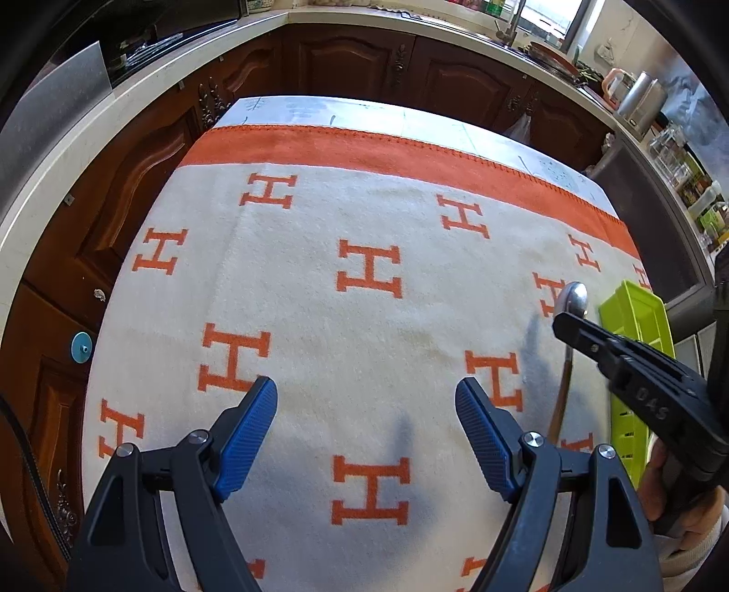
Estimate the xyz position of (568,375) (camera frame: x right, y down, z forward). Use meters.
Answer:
(0.173, 0.055, 0.185)

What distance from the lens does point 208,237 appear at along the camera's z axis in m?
0.192

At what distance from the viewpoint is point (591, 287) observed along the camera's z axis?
0.231m

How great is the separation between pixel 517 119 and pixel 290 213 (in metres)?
0.861

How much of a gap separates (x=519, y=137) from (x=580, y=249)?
672 millimetres

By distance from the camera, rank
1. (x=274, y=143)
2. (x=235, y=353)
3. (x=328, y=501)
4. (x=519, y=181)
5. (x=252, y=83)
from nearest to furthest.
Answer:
1. (x=328, y=501)
2. (x=235, y=353)
3. (x=274, y=143)
4. (x=519, y=181)
5. (x=252, y=83)

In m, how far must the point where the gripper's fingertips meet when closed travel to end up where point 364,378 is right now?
0.037

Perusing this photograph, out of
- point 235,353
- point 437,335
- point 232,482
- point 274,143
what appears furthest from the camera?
point 274,143

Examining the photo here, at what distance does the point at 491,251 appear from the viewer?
22.3cm

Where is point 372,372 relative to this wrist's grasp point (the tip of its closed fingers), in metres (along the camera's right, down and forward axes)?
(0.006, 0.004, 0.038)

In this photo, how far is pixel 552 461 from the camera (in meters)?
0.061

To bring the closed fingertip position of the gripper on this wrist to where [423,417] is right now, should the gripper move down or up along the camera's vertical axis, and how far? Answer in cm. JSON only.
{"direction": "down", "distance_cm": 3.2}

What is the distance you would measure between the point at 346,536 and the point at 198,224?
0.250 m

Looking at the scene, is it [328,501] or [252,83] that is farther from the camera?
[252,83]

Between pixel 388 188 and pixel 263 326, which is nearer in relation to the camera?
pixel 263 326

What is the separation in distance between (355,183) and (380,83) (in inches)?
25.89

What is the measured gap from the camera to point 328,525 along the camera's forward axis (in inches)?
5.00

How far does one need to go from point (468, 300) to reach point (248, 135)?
28.5 cm

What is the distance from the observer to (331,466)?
0.143 meters

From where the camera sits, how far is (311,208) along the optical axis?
0.214 metres

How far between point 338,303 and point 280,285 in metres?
0.041

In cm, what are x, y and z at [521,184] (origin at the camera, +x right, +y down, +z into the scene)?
(19.4, -15.3, 27.8)

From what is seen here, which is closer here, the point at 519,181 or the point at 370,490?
the point at 370,490

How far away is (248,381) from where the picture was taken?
156mm

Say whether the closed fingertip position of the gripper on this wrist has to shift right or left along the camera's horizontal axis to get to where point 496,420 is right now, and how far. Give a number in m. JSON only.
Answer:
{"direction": "right", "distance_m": 0.048}

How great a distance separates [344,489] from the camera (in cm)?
13.8

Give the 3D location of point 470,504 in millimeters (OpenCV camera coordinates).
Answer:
(70, 127, 140)
